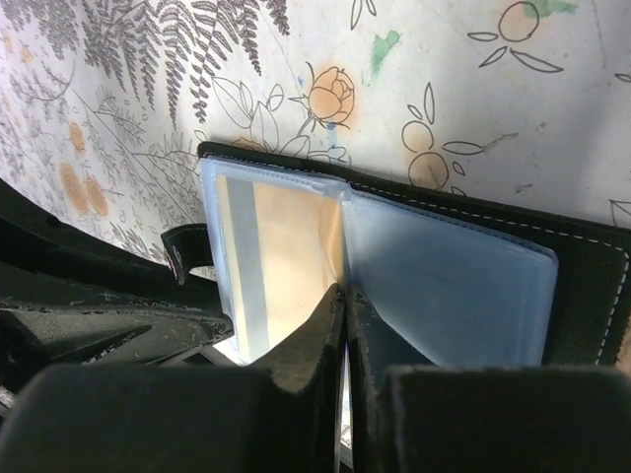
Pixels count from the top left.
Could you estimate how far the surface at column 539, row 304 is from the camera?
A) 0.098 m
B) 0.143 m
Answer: A)
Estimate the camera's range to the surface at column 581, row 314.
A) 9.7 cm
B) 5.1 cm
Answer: A)
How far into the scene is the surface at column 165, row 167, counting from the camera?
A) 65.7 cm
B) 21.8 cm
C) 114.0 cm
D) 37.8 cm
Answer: B)
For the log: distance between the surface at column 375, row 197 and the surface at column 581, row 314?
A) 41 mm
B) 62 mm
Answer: B)
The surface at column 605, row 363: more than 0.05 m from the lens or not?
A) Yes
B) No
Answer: A)
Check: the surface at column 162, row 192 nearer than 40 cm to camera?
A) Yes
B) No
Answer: A)
